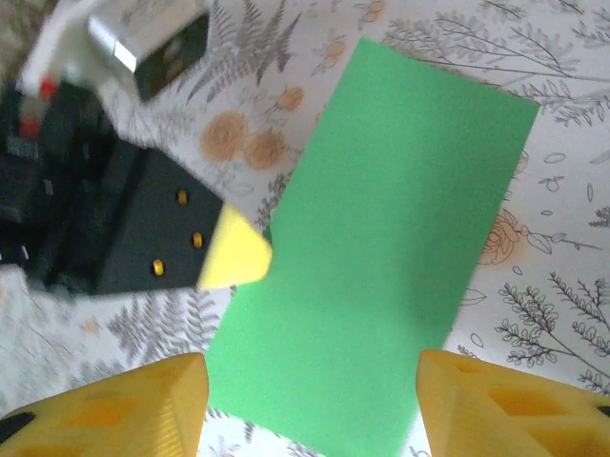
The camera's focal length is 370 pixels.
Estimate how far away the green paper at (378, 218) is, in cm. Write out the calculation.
Real span ≈ 20.9 cm
Endpoints: (289, 437), (440, 70)
Apparent span = √((440 - 289)² + (437 - 70)²) = 397 px
Depth = focal length · real span / apparent span = 370 · 20.9 / 397 = 19.5 cm
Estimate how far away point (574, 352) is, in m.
0.153
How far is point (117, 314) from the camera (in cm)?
27.0
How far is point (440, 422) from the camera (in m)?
0.080
